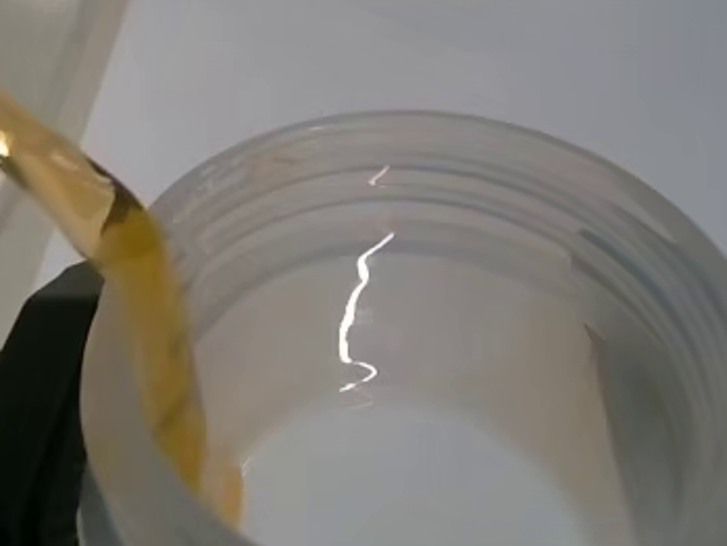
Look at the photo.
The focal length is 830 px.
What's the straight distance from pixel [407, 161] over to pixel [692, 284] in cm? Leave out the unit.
2.9

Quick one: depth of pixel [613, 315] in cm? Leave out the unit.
7.9

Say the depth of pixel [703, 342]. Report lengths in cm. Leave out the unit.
7.1

